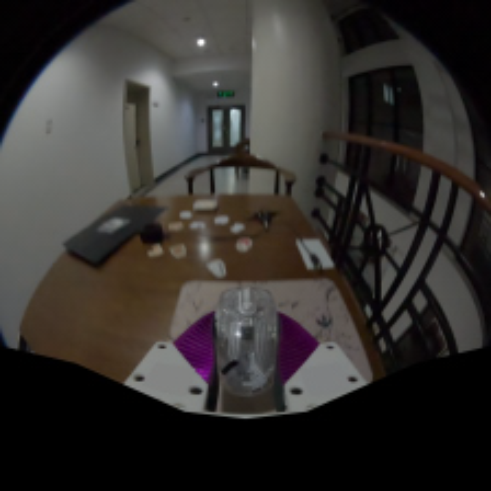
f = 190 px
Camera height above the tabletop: 23.2cm
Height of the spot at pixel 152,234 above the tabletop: 2.0cm
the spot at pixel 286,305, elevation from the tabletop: 0.0cm
